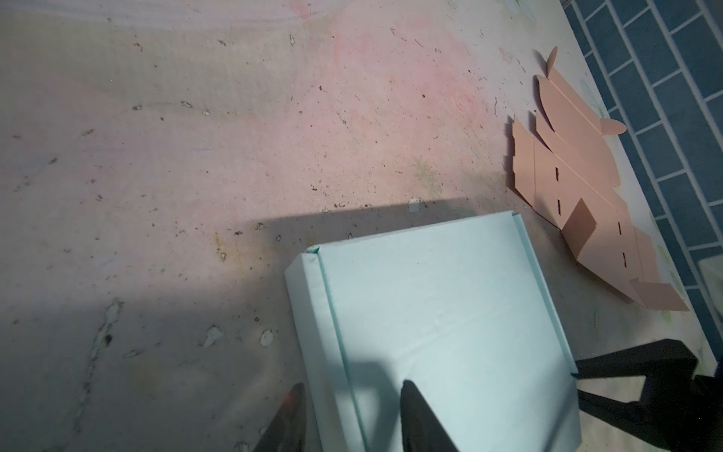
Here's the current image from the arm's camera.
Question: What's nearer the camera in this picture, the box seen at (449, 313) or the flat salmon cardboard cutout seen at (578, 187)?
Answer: the box

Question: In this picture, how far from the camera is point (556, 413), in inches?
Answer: 5.8 inches

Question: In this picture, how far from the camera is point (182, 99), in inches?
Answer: 5.3 inches

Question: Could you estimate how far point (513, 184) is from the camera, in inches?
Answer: 10.2 inches

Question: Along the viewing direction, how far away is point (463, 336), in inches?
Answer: 4.9 inches

